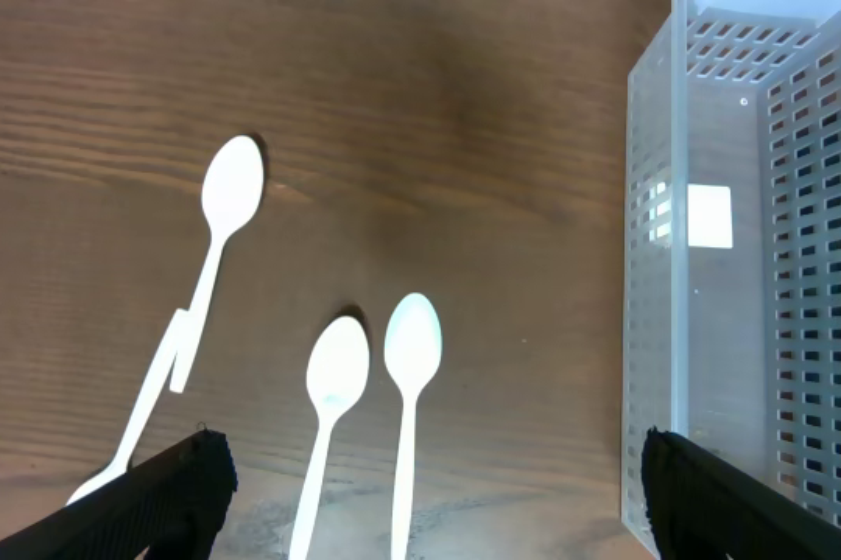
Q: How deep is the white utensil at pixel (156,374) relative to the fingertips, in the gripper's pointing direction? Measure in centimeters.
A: 19.0 cm
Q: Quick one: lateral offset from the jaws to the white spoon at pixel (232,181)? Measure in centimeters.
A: left by 13.0 cm
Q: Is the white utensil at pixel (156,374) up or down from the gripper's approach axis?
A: down
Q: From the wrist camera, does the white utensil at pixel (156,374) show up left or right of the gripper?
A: left
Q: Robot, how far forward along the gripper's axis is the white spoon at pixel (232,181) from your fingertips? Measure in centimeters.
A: 25.4 cm
